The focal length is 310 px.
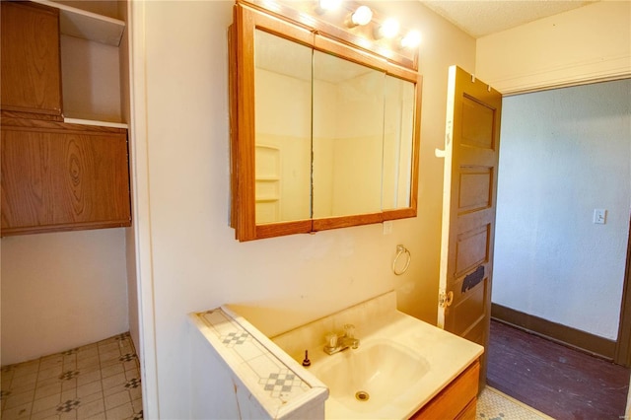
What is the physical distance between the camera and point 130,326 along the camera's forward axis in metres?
1.20

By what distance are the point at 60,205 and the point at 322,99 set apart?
924 mm

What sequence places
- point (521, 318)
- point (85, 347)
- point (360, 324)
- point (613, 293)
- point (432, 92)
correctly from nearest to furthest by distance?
point (85, 347)
point (360, 324)
point (432, 92)
point (613, 293)
point (521, 318)

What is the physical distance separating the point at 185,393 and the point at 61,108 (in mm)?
909

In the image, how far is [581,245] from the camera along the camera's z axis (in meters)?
2.43

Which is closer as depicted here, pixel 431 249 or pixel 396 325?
pixel 396 325

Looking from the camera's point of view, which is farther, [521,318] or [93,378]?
[521,318]

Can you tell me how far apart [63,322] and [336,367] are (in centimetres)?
97

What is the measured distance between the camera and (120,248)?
3.86 ft

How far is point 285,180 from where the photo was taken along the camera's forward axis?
1139mm

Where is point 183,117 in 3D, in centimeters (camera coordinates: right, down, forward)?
(-38, -27, 92)

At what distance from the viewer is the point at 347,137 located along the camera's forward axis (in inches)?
54.2

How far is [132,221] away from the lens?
37.0 inches

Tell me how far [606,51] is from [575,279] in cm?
173

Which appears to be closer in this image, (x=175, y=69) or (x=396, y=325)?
(x=175, y=69)

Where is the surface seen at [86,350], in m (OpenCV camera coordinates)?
(-0.81, 0.50, 1.11)

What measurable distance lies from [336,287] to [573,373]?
2.08 m

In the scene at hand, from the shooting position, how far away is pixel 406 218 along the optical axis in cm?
157

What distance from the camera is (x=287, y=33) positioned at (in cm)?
102

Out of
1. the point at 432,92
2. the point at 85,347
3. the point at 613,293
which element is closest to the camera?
the point at 85,347

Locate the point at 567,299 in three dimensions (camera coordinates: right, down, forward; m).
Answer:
(2.03, 0.72, 2.53)

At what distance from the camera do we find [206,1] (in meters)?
0.93

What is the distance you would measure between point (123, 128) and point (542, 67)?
209cm
